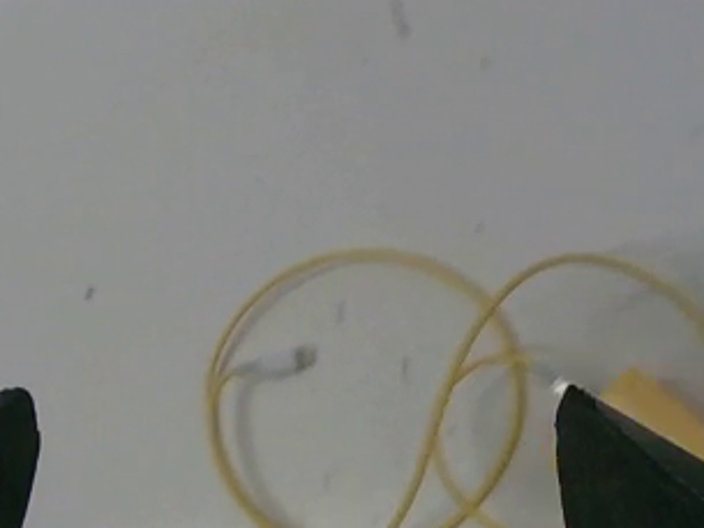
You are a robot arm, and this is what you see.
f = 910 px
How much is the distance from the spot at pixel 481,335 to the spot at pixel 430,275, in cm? Estimated: 3.2 centimetres.
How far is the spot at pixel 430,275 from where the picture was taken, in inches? The depth is 13.9 inches.
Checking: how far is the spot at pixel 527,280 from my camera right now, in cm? Estimated at 33.9 centimetres.
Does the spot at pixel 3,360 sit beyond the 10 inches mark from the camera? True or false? True
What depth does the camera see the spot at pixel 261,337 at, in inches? About 14.4 inches from the camera.
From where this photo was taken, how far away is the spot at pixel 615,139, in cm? 34.9 centimetres or so.
